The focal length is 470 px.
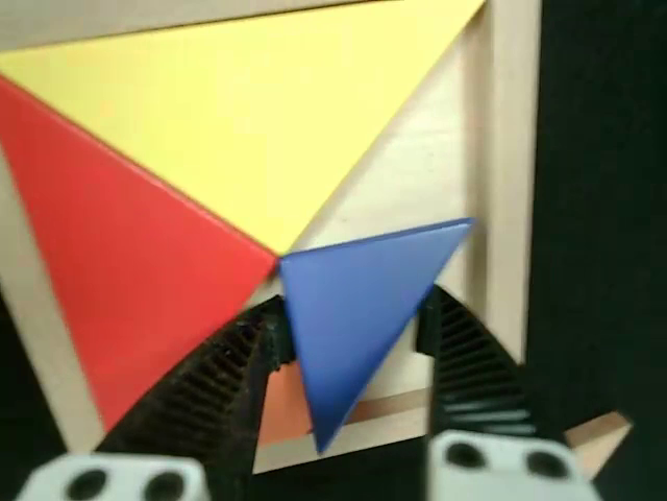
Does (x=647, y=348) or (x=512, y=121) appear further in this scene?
(x=647, y=348)

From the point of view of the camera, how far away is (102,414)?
0.125 metres

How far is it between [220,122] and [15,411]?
0.093 m

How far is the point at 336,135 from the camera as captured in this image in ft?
0.361

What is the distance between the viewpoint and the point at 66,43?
94mm

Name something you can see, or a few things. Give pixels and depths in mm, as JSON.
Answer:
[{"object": "red triangle", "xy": [125, 262], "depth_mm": 110}, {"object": "yellow triangle", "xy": [262, 114], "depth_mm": 106}, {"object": "dark blue triangle", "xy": [349, 303], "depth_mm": 120}]

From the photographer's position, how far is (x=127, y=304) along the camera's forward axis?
11.5 centimetres

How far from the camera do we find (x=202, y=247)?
0.368ft

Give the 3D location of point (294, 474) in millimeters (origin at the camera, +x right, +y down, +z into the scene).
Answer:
(-10, 71, 147)

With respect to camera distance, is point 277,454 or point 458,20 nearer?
point 458,20

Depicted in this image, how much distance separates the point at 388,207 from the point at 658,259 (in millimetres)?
85

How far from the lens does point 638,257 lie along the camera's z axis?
138 mm

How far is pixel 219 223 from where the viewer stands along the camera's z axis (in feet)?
0.363

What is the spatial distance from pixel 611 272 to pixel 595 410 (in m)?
0.051

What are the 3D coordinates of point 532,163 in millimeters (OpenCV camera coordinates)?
(52, -20, 121)

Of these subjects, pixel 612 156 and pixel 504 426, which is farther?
pixel 612 156

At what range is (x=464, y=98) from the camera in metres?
0.112
